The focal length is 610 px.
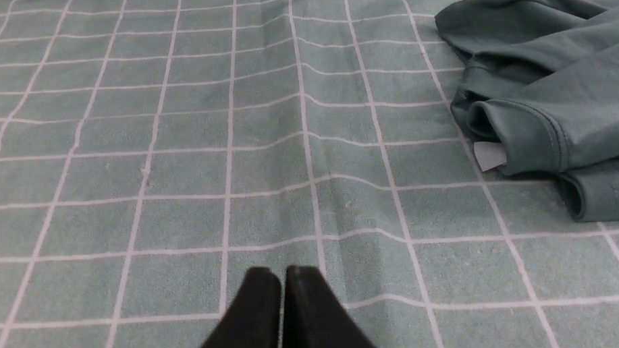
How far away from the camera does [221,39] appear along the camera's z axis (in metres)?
0.46

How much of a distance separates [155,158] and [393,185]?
0.14 meters

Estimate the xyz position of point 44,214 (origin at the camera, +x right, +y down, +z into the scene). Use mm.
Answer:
(-140, 22, 317)

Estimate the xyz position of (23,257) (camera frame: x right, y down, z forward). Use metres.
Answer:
(-0.140, 0.041, 0.294)

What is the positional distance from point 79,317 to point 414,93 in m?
0.25

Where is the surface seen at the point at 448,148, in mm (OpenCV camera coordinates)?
(80, -15, 359)

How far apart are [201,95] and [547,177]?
21.7 cm

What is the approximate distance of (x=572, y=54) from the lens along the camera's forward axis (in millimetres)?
384

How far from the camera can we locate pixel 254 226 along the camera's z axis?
311 mm

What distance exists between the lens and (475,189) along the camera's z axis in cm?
33.3

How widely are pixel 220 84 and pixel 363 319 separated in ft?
0.69

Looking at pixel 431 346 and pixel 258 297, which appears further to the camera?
pixel 431 346

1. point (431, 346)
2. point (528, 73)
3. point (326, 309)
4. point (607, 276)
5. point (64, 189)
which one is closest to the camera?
point (326, 309)

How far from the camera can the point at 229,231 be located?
1.011 feet

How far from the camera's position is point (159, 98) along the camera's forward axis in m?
0.40

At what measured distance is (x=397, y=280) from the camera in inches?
11.08

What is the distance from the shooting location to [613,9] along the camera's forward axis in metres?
0.41

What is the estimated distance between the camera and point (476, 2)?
461mm

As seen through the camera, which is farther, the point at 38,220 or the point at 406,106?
the point at 406,106

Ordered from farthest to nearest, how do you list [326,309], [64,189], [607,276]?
[64,189], [607,276], [326,309]

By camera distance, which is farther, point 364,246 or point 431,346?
point 364,246

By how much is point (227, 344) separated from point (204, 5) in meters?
0.46

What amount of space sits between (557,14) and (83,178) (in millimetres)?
334
